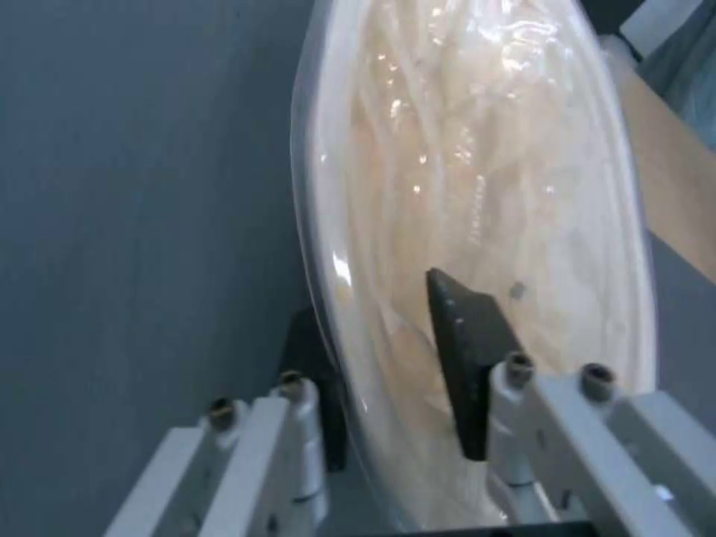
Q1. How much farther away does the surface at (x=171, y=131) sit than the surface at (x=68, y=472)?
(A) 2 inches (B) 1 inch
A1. (A) 2 inches

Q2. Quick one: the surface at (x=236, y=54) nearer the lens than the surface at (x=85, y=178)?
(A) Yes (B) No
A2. (B) No

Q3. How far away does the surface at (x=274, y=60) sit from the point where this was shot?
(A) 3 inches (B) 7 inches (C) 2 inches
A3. (B) 7 inches

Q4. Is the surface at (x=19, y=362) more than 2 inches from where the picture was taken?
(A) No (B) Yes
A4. (B) Yes

